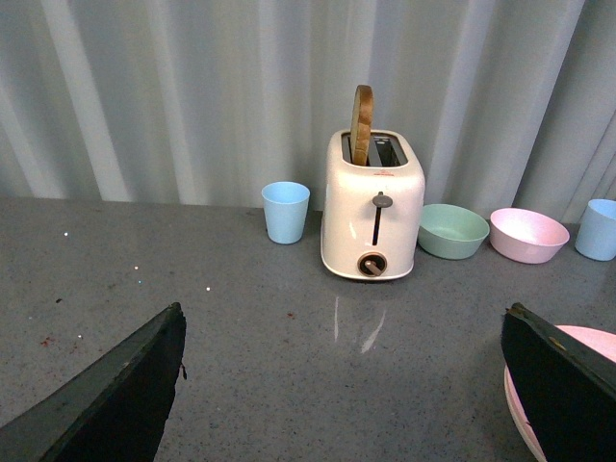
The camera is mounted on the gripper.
camera-to-surface at (519, 165) distance:
0.664 m
the surface at (81, 421) distance to camera:
0.060 m
camera range to the surface at (416, 56):
0.623 m
nearest to cam (the surface at (496, 443)|the surface at (93, 263)):
the surface at (496, 443)
